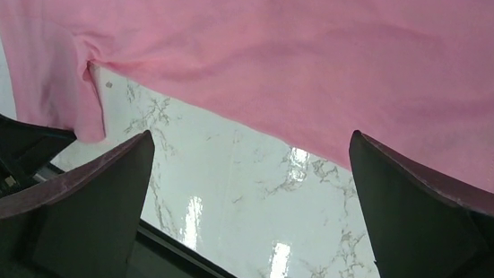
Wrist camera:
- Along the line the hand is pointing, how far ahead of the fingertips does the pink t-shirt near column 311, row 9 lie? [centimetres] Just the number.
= 13.2
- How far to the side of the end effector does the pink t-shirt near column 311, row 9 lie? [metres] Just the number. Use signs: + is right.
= 0.044
